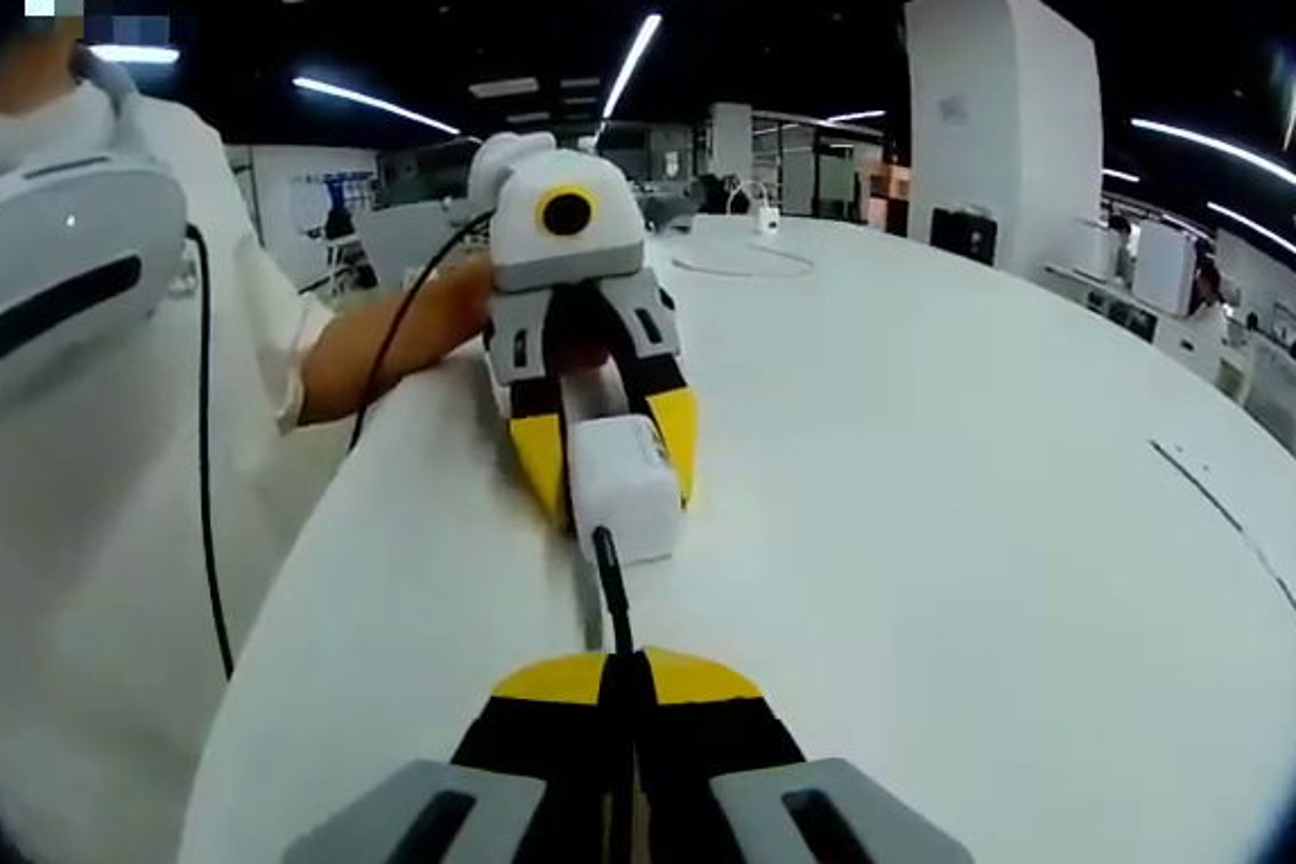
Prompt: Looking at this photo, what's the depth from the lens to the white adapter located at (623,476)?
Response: 16.0 cm.

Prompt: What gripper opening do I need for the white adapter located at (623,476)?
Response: 3.7 cm.

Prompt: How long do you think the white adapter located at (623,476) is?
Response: 5.6 cm.

